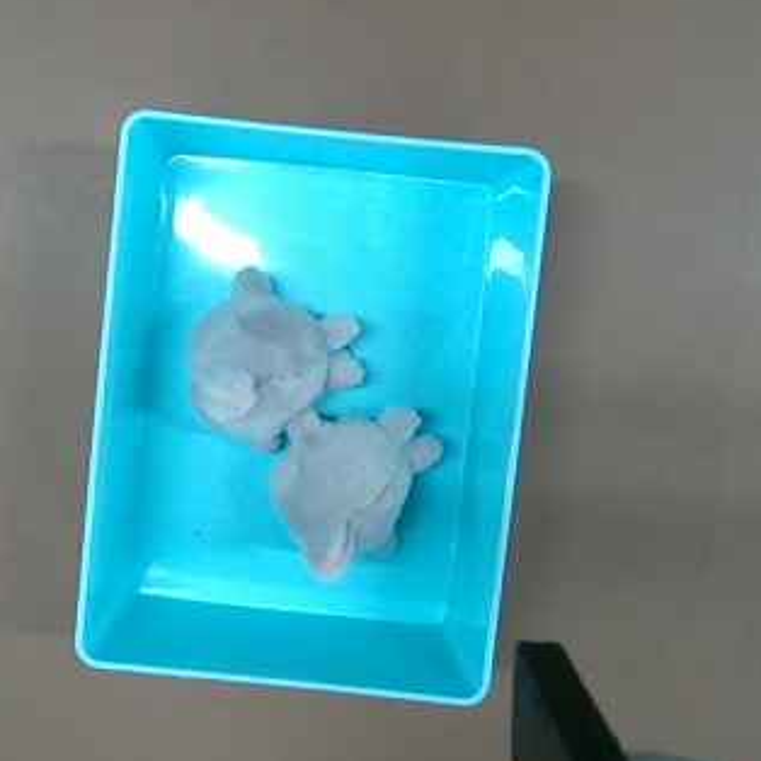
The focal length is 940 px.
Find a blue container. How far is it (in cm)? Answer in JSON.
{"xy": [451, 267], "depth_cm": 63.0}
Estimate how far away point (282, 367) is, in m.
0.569
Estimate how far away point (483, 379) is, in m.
0.610
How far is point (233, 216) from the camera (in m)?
0.629
